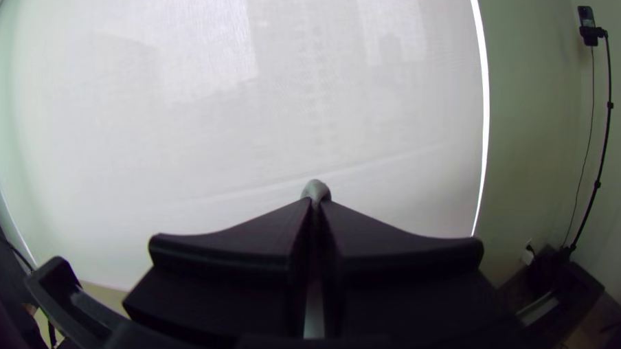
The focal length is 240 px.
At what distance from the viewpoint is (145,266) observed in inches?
17.96

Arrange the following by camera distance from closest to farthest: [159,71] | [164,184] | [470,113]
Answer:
1. [159,71]
2. [164,184]
3. [470,113]

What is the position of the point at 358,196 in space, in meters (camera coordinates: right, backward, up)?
(0.094, -0.455, -0.045)

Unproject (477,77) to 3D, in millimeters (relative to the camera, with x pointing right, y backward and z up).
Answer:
(382, -403, 205)

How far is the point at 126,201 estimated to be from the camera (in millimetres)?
394

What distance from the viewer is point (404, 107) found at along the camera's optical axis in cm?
40.4

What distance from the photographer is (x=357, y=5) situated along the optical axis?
320mm

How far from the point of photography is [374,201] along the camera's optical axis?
1.526ft

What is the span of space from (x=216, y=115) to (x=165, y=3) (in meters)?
0.232

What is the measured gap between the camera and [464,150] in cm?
46.4

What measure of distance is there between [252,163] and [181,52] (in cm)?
23.1

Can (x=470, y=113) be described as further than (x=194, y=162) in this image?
Yes

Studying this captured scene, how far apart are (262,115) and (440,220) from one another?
0.482 m

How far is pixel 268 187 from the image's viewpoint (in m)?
0.421

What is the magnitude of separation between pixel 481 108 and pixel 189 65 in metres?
0.620

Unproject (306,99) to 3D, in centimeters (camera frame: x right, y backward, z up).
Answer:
(-0.6, -37.4, 12.2)

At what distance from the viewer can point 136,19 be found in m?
0.265

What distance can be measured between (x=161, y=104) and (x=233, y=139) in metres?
0.149

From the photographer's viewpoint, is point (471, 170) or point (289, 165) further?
point (471, 170)

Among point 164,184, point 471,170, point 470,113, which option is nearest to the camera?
point 164,184

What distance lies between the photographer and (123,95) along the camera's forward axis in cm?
31.8

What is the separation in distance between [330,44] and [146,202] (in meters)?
0.466

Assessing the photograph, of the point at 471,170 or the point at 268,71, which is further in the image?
the point at 471,170
